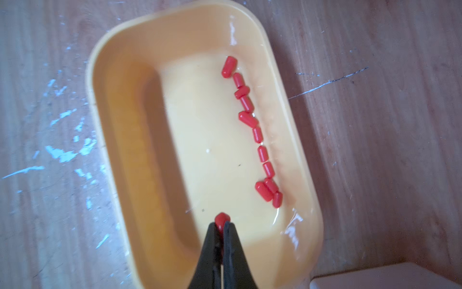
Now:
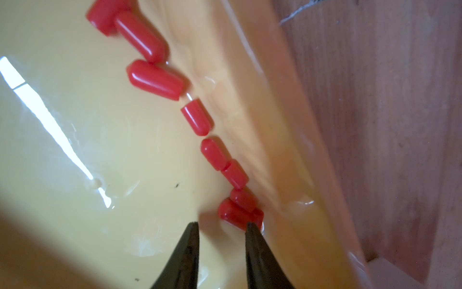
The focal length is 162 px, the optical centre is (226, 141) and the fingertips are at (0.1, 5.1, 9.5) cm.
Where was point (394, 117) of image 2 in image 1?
[392, 142]
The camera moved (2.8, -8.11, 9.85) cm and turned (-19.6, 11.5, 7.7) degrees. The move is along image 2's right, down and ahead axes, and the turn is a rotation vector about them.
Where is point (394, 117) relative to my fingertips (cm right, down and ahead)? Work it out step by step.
Match in image 1: (392, 142)
Lens distortion: small
Without the rotation = (392, 142) rotated by (19.6, -11.5, -7.7) degrees = (341, 70)
Shift in x = 341 - 394 = -53 px
Pixels from centre = 341 - 226 = 115 px
Depth = (focal length * move right - pixels from centre * move ahead) / shift = (162 * 2.8 - 115 * 9.85) / (-53) = (453.6 - 1132.75) / (-53) = -679.15 / (-53) = 12.8 cm
Right of the camera: about 13.4 cm
Down from the camera: about -1.7 cm
Offset = (right, down, depth) - fingertips = (13.4, -1.7, 12.8) - (0.1, 5.1, 9.5) = (13.3, -6.8, 3.3) cm
Would closing now pinch that exact spot? no
